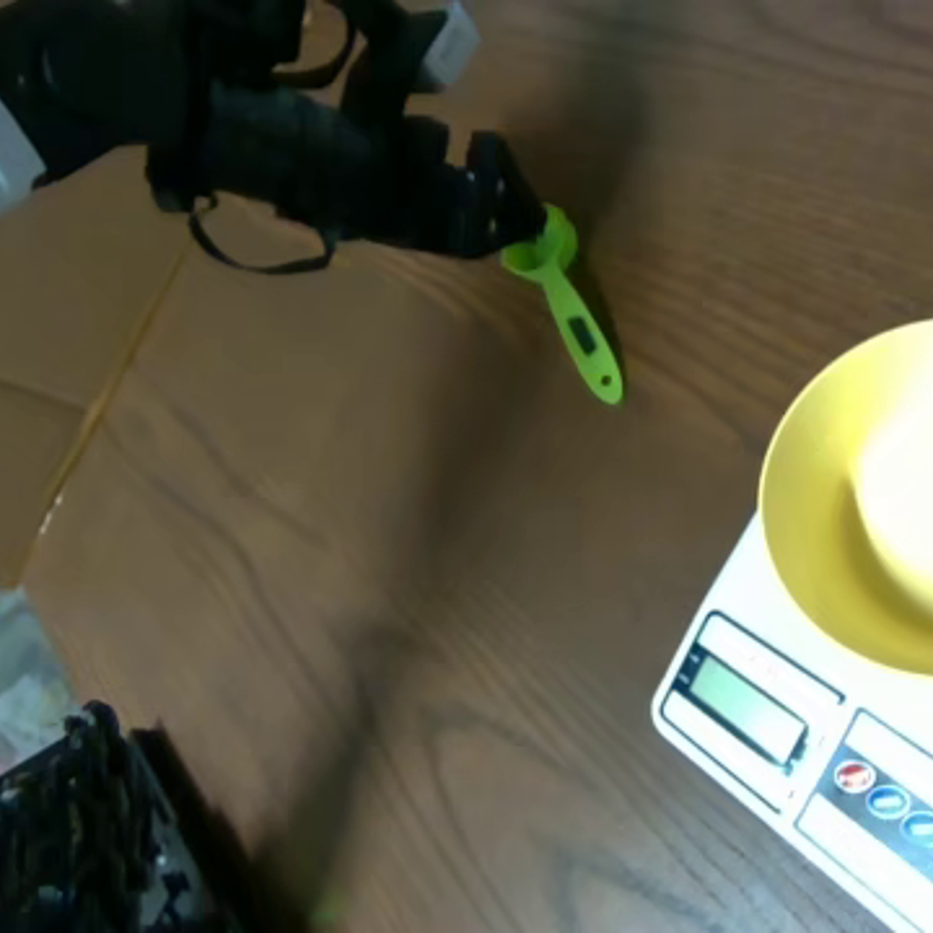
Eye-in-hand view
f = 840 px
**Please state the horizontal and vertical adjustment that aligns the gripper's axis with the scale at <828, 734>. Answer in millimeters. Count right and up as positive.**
115, -161

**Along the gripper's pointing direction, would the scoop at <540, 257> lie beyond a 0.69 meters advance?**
no

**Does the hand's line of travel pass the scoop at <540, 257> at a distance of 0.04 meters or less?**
yes

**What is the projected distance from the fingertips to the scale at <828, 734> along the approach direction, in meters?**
0.182

